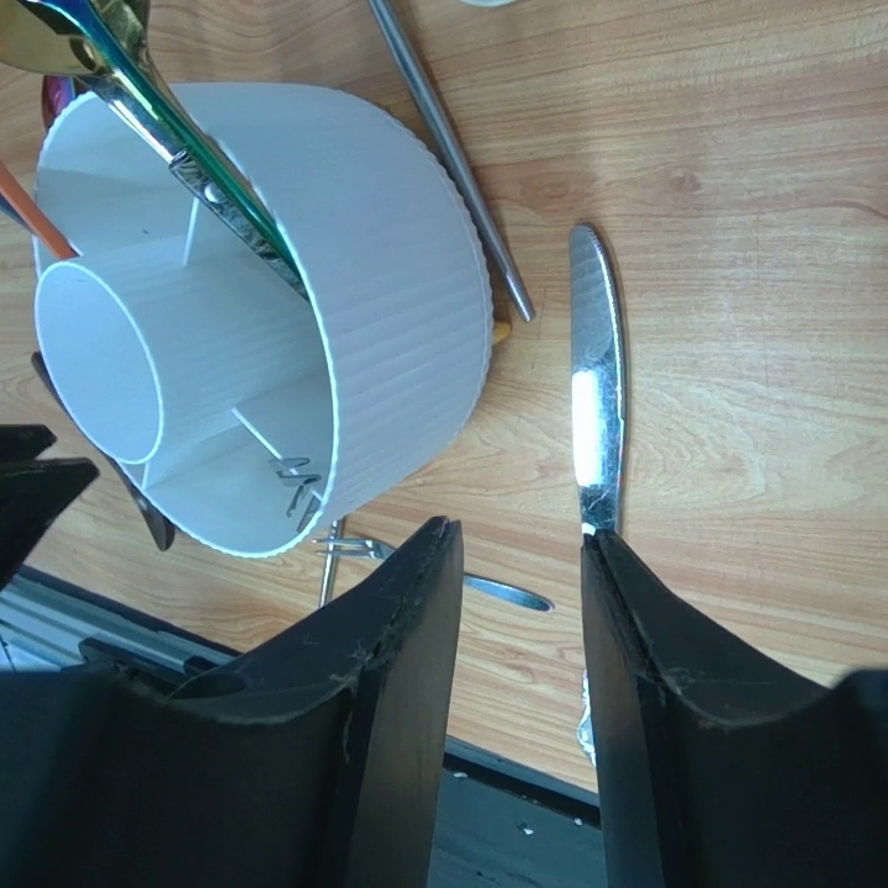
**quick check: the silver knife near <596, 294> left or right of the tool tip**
right

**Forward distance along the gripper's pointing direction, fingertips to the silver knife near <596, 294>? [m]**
about 0.123 m

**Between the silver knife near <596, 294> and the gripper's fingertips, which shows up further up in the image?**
the silver knife near <596, 294>

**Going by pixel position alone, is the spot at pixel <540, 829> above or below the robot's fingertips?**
below

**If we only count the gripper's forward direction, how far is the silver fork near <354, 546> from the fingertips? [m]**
about 0.129 m

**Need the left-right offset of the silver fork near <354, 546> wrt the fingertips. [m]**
left by 0.083 m

